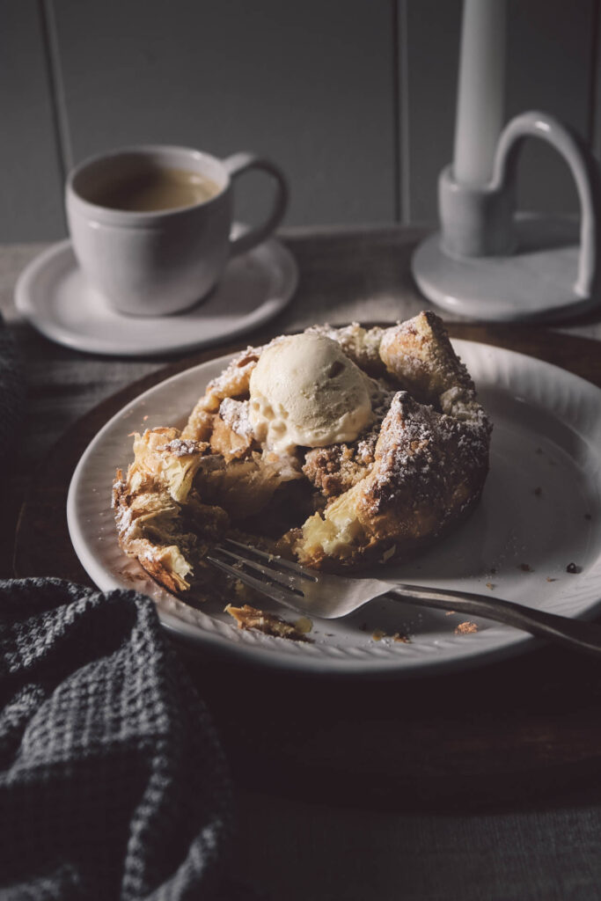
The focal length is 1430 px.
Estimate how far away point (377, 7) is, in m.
0.90
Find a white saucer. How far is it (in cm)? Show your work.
Position in the image: (152, 335)
Endpoints: (20, 311), (290, 297)
Span in the image = sqrt((290 - 20)^2 + (311 - 297)^2) = 270 px
Physical span: about 14.2 cm
Depth = focal length * physical span / span in the image = 1430 * 14.2 / 270 = 75.2 cm
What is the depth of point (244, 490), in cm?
57.1
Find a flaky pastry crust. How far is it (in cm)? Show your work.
Position in the image: (311, 483)
Endpoints: (119, 529), (484, 413)
Span in the image = sqrt((484 - 119)^2 + (529 - 413)^2) = 383 px
Physical span: about 15.2 cm
Depth = focal length * physical span / span in the image = 1430 * 15.2 / 383 = 56.8 cm
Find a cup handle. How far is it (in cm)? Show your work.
Position in the image: (278, 202)
Endpoints: (257, 156), (258, 243)
Span in the image = sqrt((258 - 257)^2 + (243 - 156)^2) = 87 px
Physical span: about 4.7 cm
Depth = focal length * physical span / span in the image = 1430 * 4.7 / 87 = 77.3 cm
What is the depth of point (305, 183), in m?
0.97
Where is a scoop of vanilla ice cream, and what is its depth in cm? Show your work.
Position in the image: (307, 394)
Endpoints: (251, 390), (370, 399)
Span in the image = sqrt((370 - 251)^2 + (399 - 390)^2) = 119 px
Physical span: about 4.9 cm
Depth = focal length * physical span / span in the image = 1430 * 4.9 / 119 = 58.9 cm
